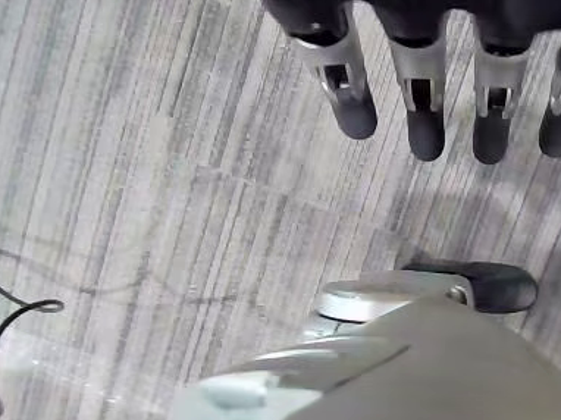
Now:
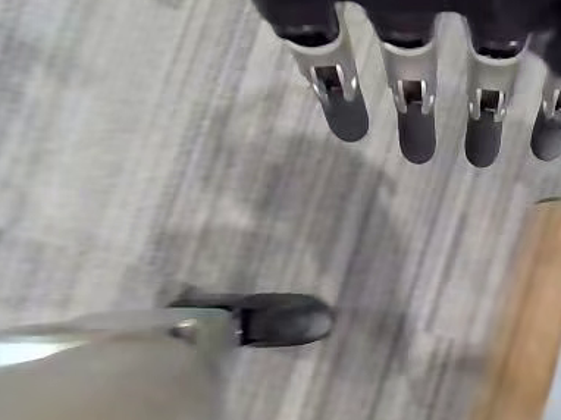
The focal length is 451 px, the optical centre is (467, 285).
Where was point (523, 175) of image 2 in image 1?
out of view
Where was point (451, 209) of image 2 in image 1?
out of view
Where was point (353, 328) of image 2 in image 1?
[554, 301]
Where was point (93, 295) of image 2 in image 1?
[347, 254]
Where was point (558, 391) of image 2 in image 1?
out of view
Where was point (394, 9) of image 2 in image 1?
on the gripper
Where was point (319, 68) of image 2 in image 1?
on the gripper
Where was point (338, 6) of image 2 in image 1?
on the gripper
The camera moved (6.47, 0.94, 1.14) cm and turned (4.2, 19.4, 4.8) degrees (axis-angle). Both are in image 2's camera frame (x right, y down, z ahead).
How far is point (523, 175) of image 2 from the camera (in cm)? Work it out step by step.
Same point in image 1: out of view, so can't triangulate
Depth: about 65.9 cm
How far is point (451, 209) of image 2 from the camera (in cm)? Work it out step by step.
Same point in image 1: out of view, so can't triangulate
Depth: about 62.5 cm
